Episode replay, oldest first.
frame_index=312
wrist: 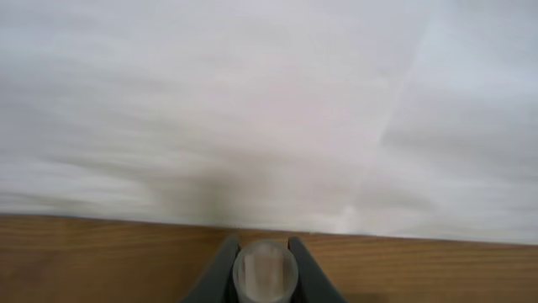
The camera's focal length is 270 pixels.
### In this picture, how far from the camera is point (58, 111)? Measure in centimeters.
about 27.7 cm

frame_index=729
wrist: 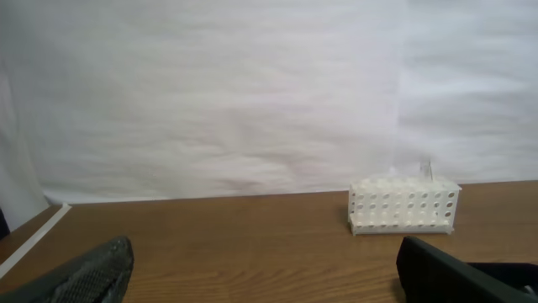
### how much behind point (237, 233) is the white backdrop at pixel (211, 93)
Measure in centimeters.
about 8.2 cm

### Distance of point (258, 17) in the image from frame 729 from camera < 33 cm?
no

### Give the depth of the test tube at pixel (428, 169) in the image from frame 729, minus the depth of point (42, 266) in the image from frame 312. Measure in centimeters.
34.2 cm

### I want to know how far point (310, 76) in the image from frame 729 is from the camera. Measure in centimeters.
about 60.3 cm

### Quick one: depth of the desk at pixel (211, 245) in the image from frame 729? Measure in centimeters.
about 50.9 cm

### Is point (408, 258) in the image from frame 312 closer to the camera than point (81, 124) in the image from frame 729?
yes

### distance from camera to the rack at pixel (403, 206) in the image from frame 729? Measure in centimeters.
about 48.5 cm

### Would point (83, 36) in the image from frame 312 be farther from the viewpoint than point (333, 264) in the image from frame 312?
no

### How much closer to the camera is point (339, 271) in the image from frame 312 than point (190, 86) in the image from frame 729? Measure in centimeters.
27.6 cm

